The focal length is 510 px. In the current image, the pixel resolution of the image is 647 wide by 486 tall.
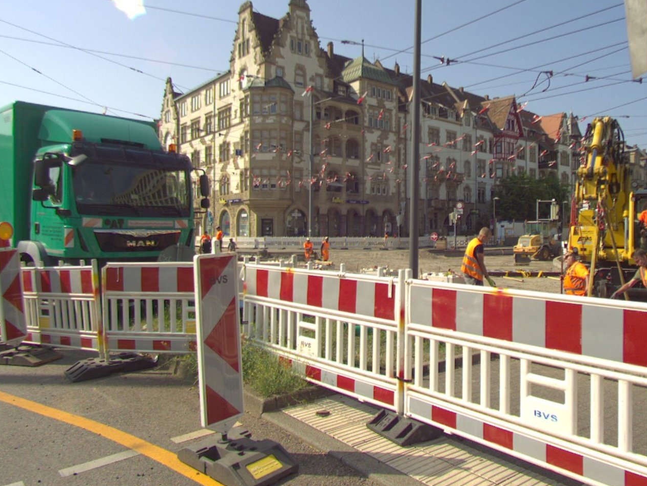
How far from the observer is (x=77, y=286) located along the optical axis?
5906 millimetres

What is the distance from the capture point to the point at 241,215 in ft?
177

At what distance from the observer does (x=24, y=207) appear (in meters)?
9.03

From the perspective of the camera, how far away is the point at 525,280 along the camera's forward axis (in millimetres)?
2837

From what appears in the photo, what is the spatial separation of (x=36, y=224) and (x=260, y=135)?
42.8m

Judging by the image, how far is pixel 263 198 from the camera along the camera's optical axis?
49.9 meters

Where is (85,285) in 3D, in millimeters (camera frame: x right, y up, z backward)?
(-2589, -443, -5811)

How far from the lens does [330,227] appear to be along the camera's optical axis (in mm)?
54810

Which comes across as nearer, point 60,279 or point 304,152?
point 60,279

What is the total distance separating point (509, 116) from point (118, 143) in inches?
2842

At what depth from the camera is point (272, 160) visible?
49.7 meters

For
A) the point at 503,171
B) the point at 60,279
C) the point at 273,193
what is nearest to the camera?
the point at 60,279

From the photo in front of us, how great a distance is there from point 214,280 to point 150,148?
544 centimetres

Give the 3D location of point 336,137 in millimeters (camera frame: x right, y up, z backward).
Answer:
(1370, 10650, -52754)

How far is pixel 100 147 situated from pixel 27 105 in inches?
74.5

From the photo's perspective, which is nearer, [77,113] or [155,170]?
[77,113]

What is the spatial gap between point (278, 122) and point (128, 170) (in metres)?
40.9

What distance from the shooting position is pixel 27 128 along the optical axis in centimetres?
900

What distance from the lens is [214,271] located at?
523cm

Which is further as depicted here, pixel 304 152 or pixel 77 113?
pixel 304 152

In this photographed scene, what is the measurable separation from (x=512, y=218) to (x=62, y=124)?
6380 centimetres

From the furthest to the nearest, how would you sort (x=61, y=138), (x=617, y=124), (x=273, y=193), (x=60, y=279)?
1. (x=273, y=193)
2. (x=617, y=124)
3. (x=61, y=138)
4. (x=60, y=279)

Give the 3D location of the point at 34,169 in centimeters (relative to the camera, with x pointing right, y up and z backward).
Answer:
(-477, 119, -878)
